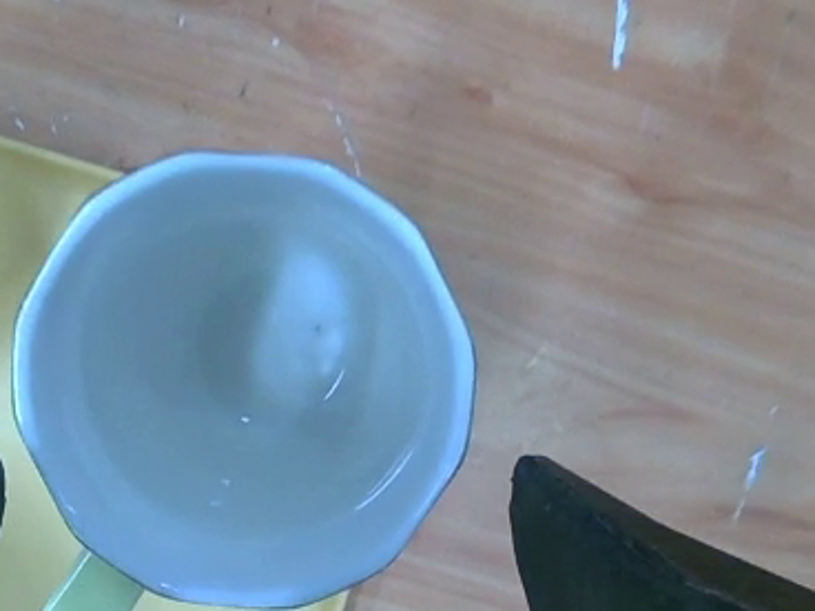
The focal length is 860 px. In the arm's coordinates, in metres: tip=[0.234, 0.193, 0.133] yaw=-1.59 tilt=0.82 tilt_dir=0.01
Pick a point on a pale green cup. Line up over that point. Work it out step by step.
Pale green cup: at (242, 375)
Going straight down, the gripper lands at: (279, 416)
Error right in the image ≈ -0.010 m
Error up in the image ≈ 0.013 m
Image right, in the arm's axes = (cos(yaw), sin(yaw)) = (cos(-1.59), sin(-1.59)) = (-0.019, -1.000)
Image up, in the arm's axes = (-sin(yaw), cos(yaw)) = (1.000, -0.019)
Move = error right * image right + error up * image up = -0.010 * (-0.019, -1.000) + 0.013 * (1.000, -0.019) = (0.013, 0.010) m
New position = tip + move = (0.234, 0.193) + (0.013, 0.010) = (0.247, 0.203) m
Length of the move = sqrt(0.013^2 + 0.010^2) = 0.016 m
Lined up before the move (within 0.02 m)? 0.016 < 0.02, so yes
